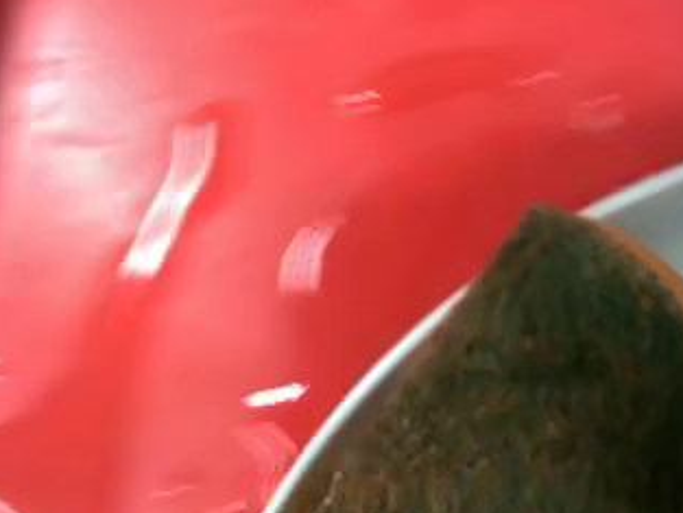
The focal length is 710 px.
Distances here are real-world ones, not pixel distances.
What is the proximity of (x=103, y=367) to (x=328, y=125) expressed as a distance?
4.9 cm

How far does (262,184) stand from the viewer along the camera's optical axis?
103 millimetres

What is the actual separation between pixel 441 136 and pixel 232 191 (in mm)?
31

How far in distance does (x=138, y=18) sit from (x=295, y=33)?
0.023m

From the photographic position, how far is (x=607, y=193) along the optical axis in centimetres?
9.6

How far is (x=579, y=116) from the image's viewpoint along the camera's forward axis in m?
0.097

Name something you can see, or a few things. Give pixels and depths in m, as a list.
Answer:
- dark scouring sponge (577, 437): 0.079 m

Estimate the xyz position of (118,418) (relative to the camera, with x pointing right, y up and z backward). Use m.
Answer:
(-0.033, -0.024, -0.106)

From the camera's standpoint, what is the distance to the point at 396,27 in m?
0.101

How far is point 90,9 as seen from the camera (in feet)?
0.352

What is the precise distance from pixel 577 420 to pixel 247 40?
0.068 meters

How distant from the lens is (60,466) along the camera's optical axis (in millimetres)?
108

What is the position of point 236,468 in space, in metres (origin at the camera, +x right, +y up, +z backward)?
(-0.015, -0.031, -0.104)

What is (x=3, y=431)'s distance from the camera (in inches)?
4.30

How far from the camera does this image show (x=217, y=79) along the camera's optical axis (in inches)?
4.11
